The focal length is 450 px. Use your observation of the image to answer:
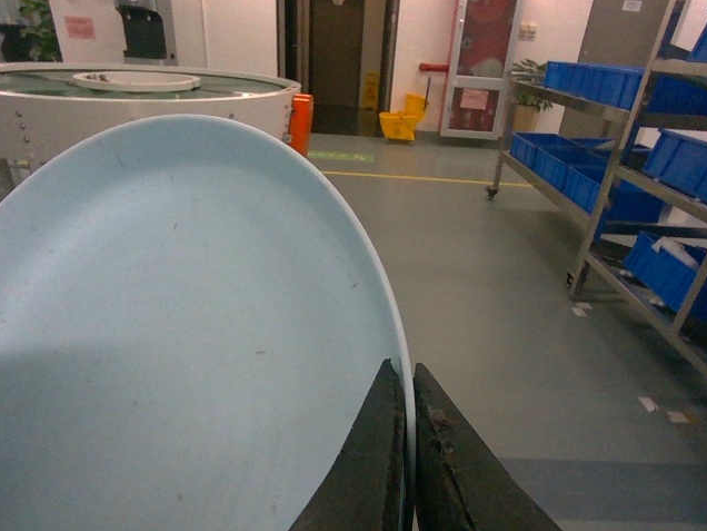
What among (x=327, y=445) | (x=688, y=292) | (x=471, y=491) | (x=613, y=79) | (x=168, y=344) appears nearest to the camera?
(x=471, y=491)

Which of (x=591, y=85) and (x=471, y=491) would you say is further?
(x=591, y=85)

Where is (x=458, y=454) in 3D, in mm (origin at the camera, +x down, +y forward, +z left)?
(30, 71, -17)

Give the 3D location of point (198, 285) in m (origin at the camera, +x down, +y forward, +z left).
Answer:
(0.006, 0.137, 0.048)

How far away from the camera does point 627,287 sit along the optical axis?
179.3cm

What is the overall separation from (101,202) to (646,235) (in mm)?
2149

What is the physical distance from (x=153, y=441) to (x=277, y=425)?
3.7 cm

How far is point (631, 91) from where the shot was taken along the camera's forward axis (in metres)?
1.91

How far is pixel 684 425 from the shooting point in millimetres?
1470

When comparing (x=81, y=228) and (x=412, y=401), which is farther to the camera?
(x=81, y=228)

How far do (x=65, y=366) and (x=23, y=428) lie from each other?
20 millimetres

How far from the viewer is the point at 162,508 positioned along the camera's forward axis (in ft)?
0.37

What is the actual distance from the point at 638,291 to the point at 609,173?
0.55 m

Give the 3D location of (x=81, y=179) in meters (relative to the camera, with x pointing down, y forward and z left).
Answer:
(-0.028, 0.149, 0.090)

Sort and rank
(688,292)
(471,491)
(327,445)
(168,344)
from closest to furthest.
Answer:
(471,491)
(327,445)
(168,344)
(688,292)

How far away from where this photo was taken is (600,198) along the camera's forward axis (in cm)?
201.0

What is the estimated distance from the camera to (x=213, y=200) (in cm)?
14.2

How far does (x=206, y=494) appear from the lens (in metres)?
0.11

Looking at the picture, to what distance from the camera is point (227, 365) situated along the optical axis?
0.12 metres

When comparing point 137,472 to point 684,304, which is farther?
point 684,304

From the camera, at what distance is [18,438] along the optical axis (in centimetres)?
13.3

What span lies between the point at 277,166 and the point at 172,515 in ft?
0.32

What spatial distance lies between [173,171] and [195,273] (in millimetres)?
35
